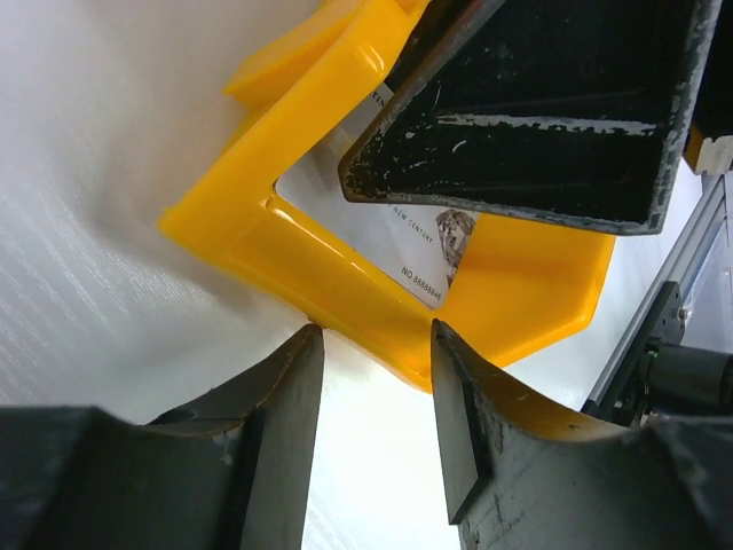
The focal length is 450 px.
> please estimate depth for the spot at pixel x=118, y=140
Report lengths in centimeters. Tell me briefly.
Measured from the camera, the spot at pixel x=118, y=140 is 12.2cm away.
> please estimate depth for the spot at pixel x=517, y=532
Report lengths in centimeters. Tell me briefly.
Measured from the camera, the spot at pixel x=517, y=532 is 6.5cm away.
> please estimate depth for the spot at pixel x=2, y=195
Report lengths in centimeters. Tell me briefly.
Measured from the camera, the spot at pixel x=2, y=195 is 10.7cm away.
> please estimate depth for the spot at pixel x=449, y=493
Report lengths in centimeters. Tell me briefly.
Measured from the camera, the spot at pixel x=449, y=493 is 10.9cm away.
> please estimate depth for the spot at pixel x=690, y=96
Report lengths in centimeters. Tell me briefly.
Measured from the camera, the spot at pixel x=690, y=96 is 8.2cm away.
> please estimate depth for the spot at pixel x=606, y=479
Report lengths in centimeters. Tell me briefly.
Measured from the camera, the spot at pixel x=606, y=479 is 4.1cm away.
